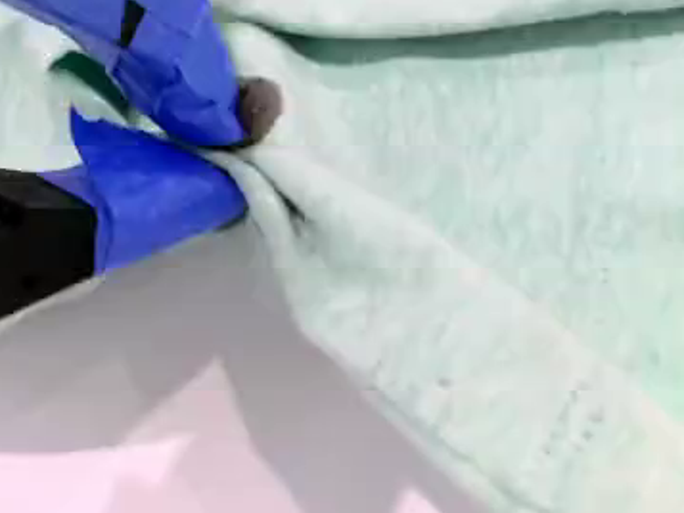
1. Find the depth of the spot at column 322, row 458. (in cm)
16.1 cm.
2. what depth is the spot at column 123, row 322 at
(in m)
0.188 m.
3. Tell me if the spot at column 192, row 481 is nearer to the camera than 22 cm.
Yes.
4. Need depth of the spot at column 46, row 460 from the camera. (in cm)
18.9 cm.
